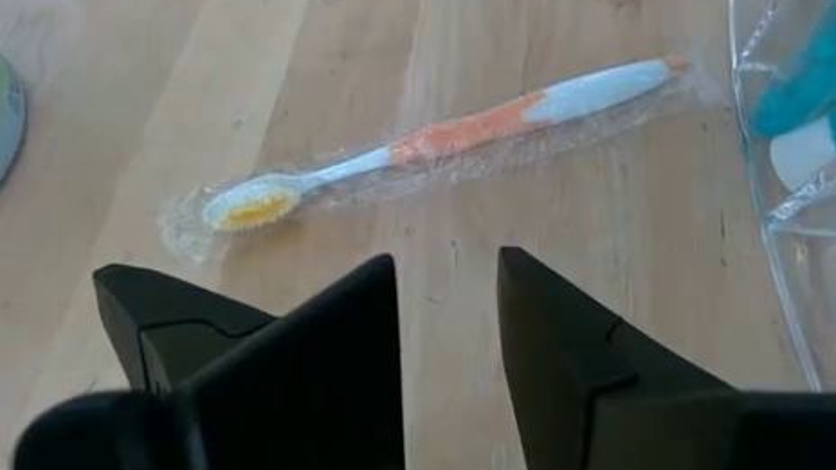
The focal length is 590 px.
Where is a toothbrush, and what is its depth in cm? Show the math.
Position in the image: (265, 197)
Opposite edges: (203, 220), (678, 59)
Span in the image = √((678 - 203)² + (220 - 59)²) = 502 px
True span ≈ 19.4 cm
Distance = focal length × true span / span in the image = 590 × 19.4 / 502 = 22.8 cm
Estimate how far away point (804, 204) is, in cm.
19.5
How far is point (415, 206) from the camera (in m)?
0.208
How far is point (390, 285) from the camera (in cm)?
8.1
